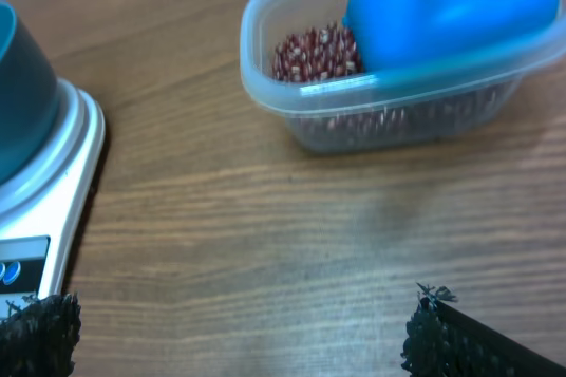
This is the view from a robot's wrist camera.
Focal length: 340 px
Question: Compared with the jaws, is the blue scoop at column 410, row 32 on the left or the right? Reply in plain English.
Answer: My answer: right.

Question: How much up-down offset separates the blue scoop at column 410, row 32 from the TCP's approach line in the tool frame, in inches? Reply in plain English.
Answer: 2.8 in up in the tool frame.

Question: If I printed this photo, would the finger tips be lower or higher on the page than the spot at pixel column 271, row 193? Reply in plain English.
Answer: In the photo, the finger tips appear lower than the spot at pixel column 271, row 193.

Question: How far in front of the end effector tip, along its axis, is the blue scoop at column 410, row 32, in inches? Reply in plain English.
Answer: It's 3.6 in.

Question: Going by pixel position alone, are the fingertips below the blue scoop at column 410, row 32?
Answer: Yes.

